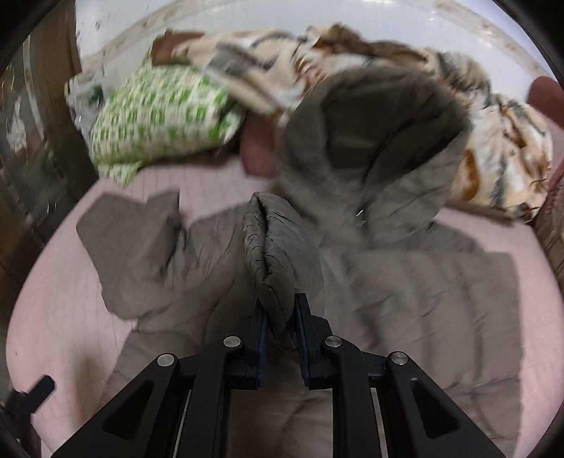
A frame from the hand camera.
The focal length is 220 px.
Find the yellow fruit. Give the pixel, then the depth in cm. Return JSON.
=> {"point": null, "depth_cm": null}
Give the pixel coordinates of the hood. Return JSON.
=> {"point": [381, 141]}
